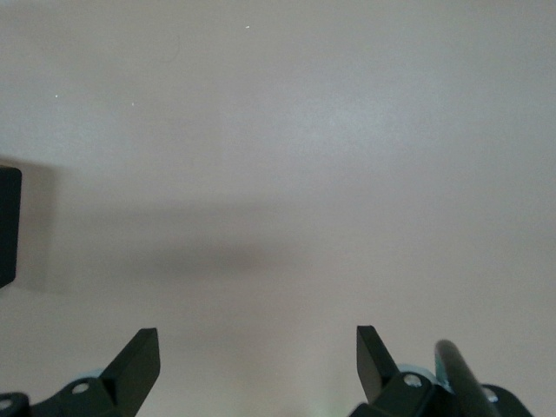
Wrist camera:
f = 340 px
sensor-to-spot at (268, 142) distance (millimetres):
606
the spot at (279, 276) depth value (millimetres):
642
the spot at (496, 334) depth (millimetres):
647
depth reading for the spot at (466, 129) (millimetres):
592
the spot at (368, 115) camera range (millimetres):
594
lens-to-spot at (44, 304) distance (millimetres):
663
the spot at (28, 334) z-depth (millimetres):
672
